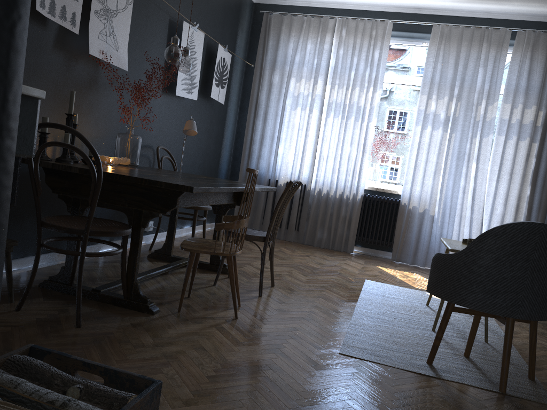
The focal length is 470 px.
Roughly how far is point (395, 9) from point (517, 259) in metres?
4.42

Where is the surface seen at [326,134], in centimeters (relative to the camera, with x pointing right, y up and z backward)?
(64, 94, -574)

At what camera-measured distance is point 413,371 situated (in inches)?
90.0

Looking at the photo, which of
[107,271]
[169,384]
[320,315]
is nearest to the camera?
[169,384]

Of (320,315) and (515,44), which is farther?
(515,44)

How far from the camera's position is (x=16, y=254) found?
2.92 m

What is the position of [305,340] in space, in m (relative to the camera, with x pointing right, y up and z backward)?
(0.17, -0.68, -2.49)

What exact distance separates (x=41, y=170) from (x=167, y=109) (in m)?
1.66

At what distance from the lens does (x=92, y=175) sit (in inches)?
84.4

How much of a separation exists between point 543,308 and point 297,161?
158 inches

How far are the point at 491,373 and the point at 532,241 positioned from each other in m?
0.77

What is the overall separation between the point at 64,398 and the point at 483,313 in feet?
6.82

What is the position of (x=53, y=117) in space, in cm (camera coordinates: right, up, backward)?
(-141, 61, -303)

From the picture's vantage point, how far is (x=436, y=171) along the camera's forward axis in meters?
5.45

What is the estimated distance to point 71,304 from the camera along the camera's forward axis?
2499 mm

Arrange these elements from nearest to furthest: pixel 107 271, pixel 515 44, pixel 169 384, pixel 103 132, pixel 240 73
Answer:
pixel 169 384
pixel 107 271
pixel 103 132
pixel 515 44
pixel 240 73

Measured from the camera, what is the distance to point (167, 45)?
4.23m

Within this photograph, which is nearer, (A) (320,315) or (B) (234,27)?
(A) (320,315)

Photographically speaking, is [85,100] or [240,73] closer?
[85,100]

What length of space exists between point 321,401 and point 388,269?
11.1 feet

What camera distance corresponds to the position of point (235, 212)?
6110 mm

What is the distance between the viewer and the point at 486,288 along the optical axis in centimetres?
219

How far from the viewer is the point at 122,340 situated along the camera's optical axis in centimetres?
214
